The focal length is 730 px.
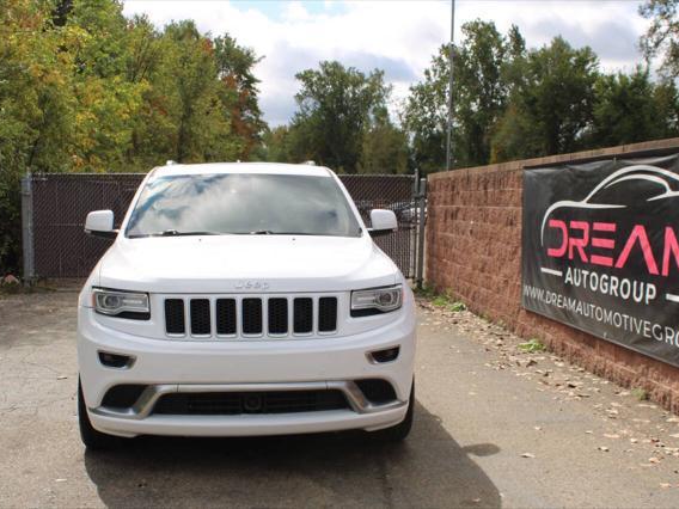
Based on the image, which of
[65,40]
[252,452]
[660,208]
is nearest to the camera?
[252,452]

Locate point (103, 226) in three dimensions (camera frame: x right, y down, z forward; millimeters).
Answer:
(-1784, -212, 5478)

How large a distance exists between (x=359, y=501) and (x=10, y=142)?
1125cm

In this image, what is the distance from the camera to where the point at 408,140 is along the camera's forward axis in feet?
259

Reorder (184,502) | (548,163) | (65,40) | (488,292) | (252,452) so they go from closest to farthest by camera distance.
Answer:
(184,502) → (252,452) → (548,163) → (488,292) → (65,40)

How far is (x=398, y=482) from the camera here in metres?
4.14

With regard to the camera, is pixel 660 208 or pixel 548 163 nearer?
pixel 660 208

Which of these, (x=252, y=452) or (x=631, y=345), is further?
(x=631, y=345)

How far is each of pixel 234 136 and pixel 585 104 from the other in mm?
29087

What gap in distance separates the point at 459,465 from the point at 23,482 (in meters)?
2.54

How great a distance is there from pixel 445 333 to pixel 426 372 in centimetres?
210

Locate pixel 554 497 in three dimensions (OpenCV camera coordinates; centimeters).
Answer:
(116, 132, 397)

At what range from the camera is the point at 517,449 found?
474 cm

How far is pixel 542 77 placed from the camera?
62351 mm

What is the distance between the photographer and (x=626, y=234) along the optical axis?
6111 mm

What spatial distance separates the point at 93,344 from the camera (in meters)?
4.01

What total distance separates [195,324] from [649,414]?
3.55m

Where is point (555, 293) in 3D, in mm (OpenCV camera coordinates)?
(2190, 394, 7451)

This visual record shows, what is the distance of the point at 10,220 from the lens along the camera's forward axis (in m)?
13.0

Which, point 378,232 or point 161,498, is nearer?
point 161,498

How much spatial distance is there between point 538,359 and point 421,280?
5503 millimetres

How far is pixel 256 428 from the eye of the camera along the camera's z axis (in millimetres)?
3867

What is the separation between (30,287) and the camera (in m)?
12.7
